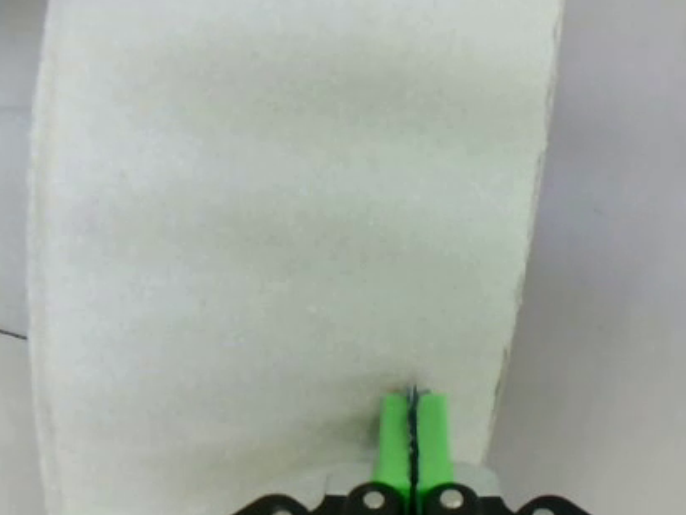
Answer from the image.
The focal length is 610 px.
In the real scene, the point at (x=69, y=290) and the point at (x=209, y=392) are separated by 39 millimeters, point to point.
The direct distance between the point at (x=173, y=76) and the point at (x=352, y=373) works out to 73 millimeters.
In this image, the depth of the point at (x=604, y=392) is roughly 224 millimeters.
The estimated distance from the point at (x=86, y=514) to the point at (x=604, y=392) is 196 millimeters.
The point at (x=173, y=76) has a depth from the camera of 112 millimeters.
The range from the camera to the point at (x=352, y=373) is 129 millimeters.
